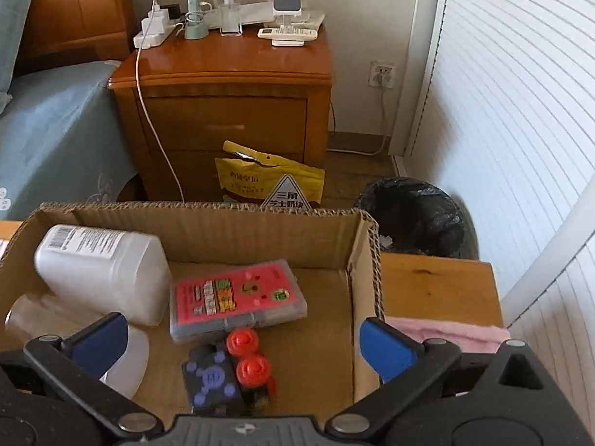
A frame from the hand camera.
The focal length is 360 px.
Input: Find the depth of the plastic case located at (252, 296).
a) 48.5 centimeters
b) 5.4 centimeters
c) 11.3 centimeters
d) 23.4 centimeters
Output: d
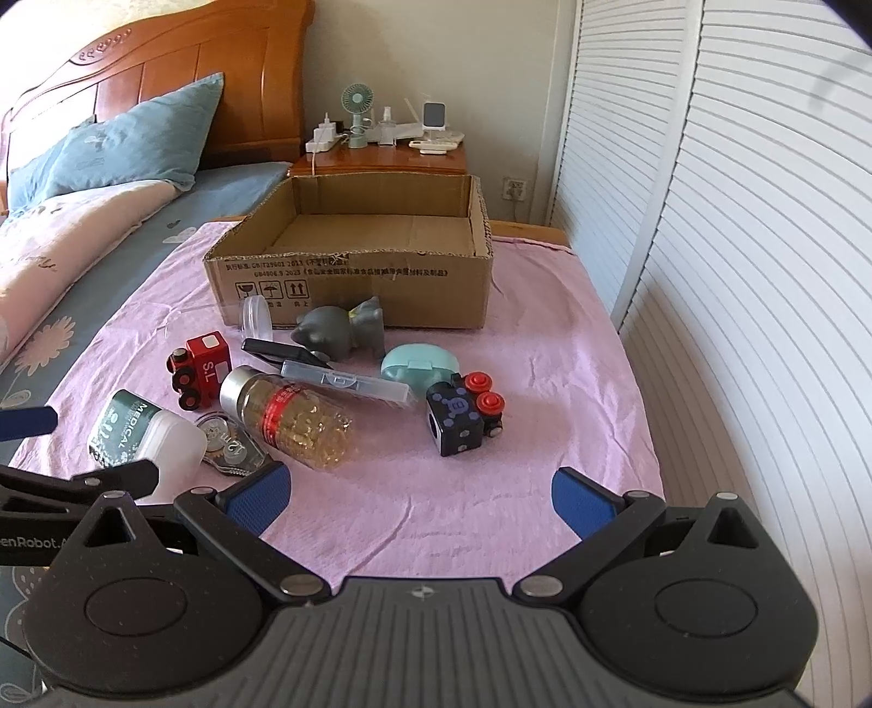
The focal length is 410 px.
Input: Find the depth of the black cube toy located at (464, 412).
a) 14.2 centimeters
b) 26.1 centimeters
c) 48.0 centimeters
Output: b
